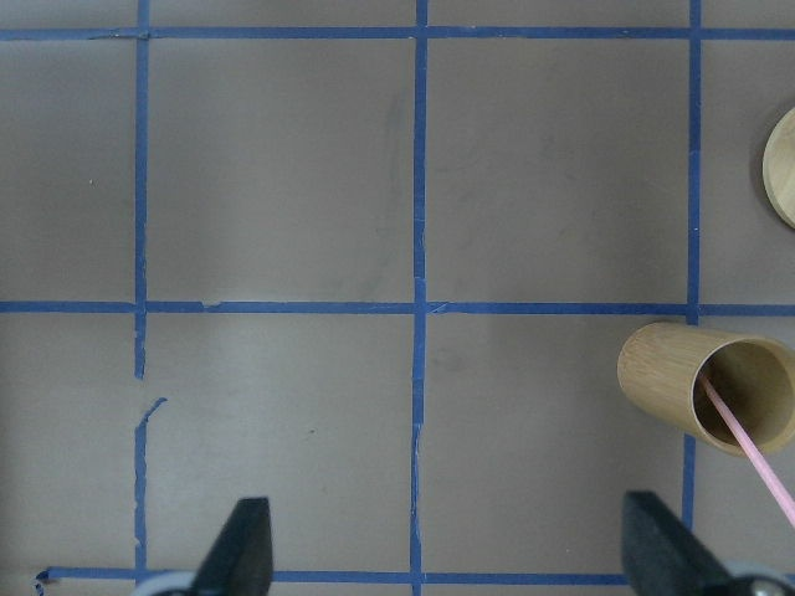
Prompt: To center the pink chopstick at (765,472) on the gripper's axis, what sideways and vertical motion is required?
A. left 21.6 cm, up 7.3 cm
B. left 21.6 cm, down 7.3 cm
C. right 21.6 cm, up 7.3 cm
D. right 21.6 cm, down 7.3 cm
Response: D

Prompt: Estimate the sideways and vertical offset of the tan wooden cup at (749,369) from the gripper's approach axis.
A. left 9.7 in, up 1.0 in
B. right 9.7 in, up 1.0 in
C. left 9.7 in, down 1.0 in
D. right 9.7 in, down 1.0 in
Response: D

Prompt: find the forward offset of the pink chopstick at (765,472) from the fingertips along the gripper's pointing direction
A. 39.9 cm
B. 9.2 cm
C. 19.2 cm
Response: C

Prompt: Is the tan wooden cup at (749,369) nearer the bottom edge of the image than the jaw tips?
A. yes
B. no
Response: B

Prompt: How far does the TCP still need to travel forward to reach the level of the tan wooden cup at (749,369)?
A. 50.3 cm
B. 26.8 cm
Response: B

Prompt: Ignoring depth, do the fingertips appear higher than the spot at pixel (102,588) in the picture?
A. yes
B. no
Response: A

